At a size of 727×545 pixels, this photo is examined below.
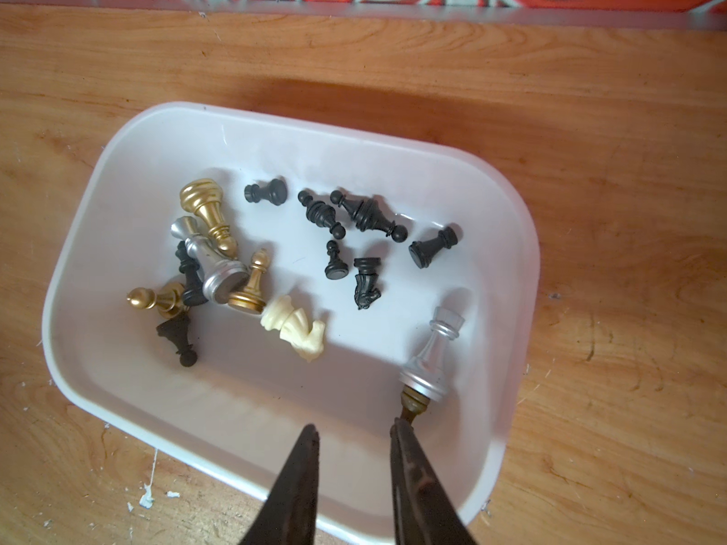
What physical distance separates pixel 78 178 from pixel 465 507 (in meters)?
0.370

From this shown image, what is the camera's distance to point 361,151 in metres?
0.158

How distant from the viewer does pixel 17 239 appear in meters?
0.270

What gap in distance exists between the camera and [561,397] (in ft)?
0.588

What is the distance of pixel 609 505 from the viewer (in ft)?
0.553

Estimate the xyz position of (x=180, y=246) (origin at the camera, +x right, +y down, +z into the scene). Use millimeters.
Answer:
(-136, -18, 223)

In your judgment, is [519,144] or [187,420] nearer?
[187,420]

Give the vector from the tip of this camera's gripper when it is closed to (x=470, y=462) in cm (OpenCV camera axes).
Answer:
(4.7, 2.7, 3.8)

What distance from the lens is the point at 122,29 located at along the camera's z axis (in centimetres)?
28.8

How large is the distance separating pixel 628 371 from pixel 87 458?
1.199ft

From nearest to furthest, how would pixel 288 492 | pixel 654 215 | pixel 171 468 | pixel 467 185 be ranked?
pixel 288 492, pixel 467 185, pixel 654 215, pixel 171 468

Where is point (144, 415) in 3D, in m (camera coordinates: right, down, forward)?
(-0.114, 0.069, 0.158)

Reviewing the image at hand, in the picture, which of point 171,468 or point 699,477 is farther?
point 171,468

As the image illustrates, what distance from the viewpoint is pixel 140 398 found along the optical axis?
0.558 feet

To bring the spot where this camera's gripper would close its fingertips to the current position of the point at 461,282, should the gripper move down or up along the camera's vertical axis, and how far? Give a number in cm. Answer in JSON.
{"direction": "up", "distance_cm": 4.3}

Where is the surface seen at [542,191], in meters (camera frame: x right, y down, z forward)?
(0.115, -0.049, 0.198)

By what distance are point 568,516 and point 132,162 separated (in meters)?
0.319

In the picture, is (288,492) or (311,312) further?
(311,312)

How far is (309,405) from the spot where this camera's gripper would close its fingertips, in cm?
11.7

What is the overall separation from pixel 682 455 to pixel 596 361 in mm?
56

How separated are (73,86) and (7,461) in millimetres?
313

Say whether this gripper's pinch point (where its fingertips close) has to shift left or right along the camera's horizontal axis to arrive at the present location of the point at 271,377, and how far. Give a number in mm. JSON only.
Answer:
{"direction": "left", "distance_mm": 62}

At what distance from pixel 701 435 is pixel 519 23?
0.261 m

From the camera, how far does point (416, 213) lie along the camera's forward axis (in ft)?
0.668

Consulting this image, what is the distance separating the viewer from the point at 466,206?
17.2 cm

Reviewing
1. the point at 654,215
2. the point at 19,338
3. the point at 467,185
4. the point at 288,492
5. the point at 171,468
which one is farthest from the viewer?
the point at 19,338

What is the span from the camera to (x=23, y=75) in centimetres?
30.3
